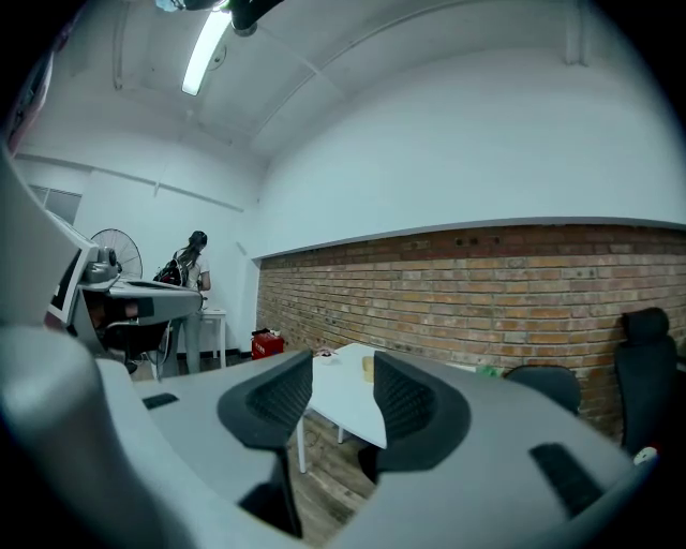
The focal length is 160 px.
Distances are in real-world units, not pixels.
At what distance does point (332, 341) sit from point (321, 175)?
136.9 centimetres

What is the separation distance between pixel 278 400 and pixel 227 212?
8.323 feet

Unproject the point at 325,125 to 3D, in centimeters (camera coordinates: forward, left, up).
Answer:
(139.1, 18.9, 157.7)

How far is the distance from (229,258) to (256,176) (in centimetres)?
134.2

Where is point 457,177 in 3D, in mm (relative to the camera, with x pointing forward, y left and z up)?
(614, -547, 452)

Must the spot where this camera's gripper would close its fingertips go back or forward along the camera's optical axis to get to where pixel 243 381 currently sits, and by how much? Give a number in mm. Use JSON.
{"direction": "back", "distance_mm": 49}

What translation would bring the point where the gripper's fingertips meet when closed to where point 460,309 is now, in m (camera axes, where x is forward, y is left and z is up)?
(0.566, -0.577, -0.129)

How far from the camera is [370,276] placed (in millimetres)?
1023

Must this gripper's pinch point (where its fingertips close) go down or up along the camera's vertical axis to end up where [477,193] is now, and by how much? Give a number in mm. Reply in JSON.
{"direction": "up", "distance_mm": 402}

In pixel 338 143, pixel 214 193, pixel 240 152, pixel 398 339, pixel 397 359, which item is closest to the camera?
pixel 397 359

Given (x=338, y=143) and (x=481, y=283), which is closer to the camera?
(x=481, y=283)

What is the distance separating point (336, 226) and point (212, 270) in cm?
179.6

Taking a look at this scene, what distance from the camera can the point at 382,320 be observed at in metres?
0.928

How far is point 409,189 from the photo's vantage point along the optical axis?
30.20 inches

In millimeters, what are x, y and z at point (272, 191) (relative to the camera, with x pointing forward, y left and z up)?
(1902, 921, 1059)

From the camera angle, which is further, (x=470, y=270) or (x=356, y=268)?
(x=356, y=268)

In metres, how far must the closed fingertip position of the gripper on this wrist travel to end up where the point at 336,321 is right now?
1.090

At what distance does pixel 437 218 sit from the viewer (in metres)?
0.669

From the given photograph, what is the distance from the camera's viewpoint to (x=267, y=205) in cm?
193.4

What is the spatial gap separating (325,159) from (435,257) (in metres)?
1.244

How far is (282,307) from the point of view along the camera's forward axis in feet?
5.354

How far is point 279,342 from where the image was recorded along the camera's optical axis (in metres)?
1.517

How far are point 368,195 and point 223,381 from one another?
41.12 inches

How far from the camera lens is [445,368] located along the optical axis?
0.070 metres

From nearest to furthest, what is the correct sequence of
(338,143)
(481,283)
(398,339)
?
(481,283)
(398,339)
(338,143)

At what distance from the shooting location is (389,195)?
843mm

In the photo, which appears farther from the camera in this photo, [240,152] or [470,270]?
[240,152]
